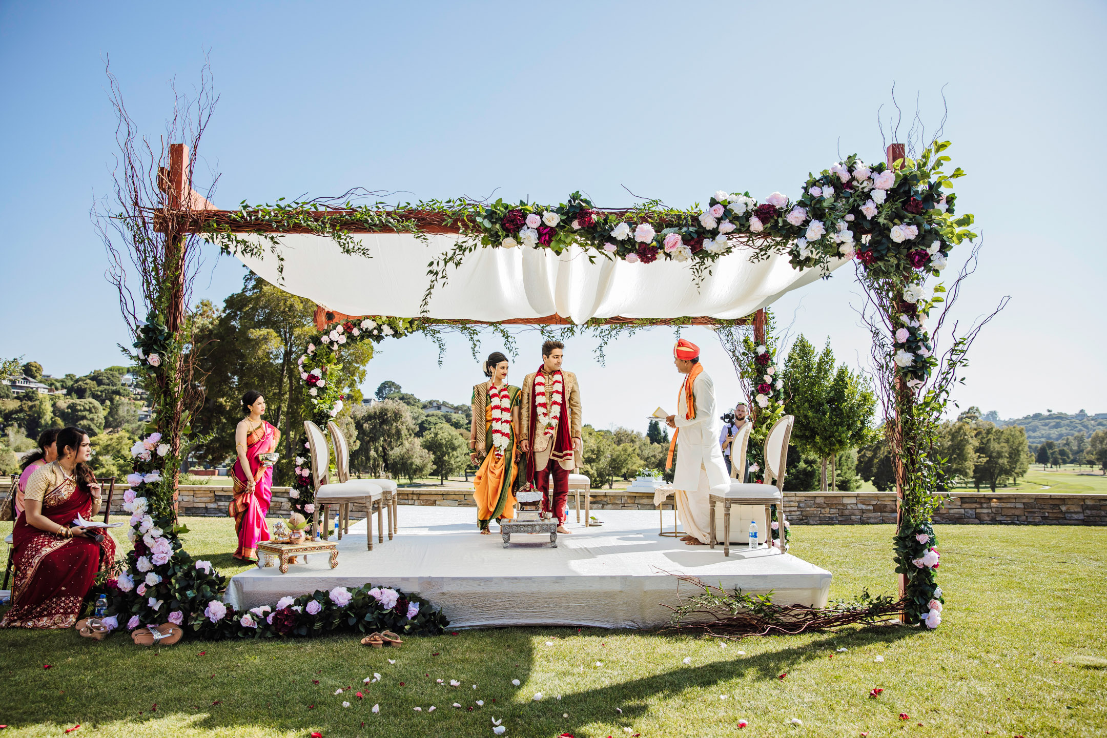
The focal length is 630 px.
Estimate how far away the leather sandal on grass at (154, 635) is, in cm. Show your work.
Opposite edges: (131, 635), (182, 634)
Physical span ≈ 31.9 cm
Span in pixels = √((182 - 131)² + (635 - 634)²) = 51 px
Depth = focal length · physical span / span in pixels = 630 · 31.9 / 51 = 394.1 cm
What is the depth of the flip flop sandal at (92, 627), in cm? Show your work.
Opposite edges: (75, 624), (109, 632)
Physical span ≈ 21.8 cm
Span in pixels = √((109 - 75)² + (632 - 624)²) = 35 px
Depth = focal length · physical span / span in pixels = 630 · 21.8 / 35 = 392.4 cm
